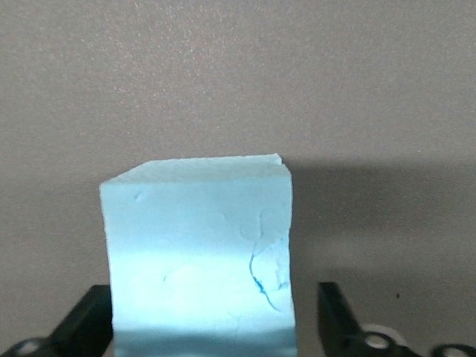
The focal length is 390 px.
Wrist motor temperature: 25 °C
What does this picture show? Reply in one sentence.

A pale blue block with a crack-like mark on its front face sits against a plain grey surface, with parts of a gripper at the bottom corners.

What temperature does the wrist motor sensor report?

25 °C

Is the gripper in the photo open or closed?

Open

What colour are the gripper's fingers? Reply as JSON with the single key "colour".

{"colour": "black"}

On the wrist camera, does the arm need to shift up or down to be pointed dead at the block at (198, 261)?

Move up in the image.

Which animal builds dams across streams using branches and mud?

The beaver

